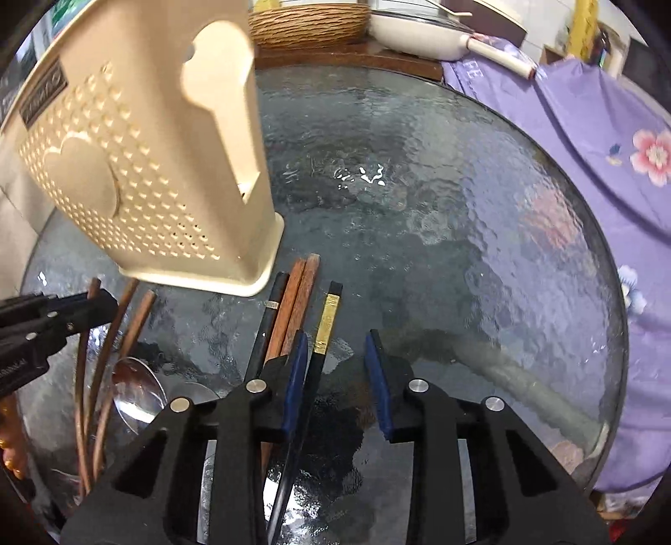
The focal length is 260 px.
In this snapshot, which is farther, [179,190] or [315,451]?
[315,451]

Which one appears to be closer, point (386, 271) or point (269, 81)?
point (386, 271)

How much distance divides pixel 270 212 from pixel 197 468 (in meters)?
0.14

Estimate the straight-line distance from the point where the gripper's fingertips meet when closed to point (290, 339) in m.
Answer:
0.02

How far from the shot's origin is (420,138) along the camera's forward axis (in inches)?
9.33

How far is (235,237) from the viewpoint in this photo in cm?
11.0

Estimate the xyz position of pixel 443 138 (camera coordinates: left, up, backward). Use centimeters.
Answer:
(-11.9, 14.6, -24.0)

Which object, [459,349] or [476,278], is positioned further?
[476,278]

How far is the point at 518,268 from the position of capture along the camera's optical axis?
154 millimetres

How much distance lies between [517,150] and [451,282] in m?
0.25

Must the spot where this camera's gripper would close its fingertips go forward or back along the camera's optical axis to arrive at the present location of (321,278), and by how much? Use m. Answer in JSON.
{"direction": "forward", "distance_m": 0.023}

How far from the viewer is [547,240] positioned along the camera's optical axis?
16.8 centimetres

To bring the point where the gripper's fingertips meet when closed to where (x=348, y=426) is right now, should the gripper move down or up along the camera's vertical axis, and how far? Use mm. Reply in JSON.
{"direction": "down", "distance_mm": 40}

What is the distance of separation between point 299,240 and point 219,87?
0.11m

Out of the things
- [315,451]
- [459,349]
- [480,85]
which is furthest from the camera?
[480,85]

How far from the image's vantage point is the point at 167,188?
7.3 centimetres

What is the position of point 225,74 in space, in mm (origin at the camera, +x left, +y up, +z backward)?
(48, 86, -81)

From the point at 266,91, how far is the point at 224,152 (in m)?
0.34

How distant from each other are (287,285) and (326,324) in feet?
0.10

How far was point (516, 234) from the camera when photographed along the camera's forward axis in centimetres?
17.1

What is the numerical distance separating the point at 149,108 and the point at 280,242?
0.408 feet

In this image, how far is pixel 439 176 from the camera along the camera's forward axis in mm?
203

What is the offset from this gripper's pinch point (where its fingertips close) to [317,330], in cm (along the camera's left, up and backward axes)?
(1.1, 0.4, -0.7)

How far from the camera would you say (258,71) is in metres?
0.40

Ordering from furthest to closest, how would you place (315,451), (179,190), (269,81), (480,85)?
(480,85) → (269,81) → (315,451) → (179,190)

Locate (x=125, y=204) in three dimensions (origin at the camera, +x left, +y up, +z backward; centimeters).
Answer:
(9.0, 2.9, -8.1)

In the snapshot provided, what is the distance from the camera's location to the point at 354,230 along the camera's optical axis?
0.561ft
